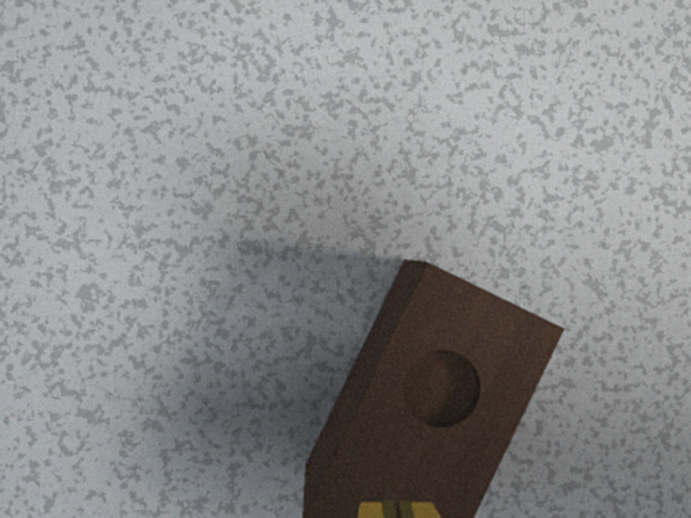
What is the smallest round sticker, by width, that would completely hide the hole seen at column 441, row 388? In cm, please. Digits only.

2

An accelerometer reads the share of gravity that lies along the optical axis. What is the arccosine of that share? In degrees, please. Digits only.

3

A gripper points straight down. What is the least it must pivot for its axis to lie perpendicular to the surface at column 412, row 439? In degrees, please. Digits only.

0

